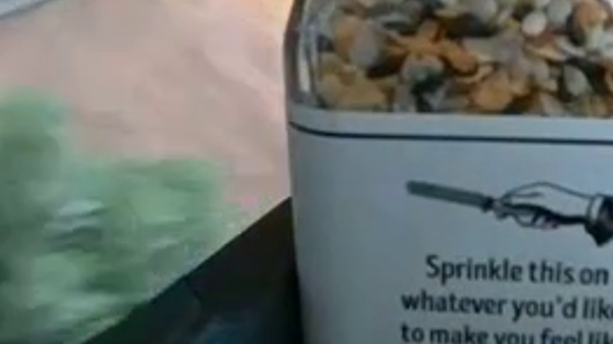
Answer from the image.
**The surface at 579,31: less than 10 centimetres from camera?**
Yes.

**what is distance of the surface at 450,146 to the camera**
6.7 centimetres.

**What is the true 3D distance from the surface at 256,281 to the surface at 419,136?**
2.3 centimetres.

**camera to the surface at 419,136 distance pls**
6.8 centimetres.

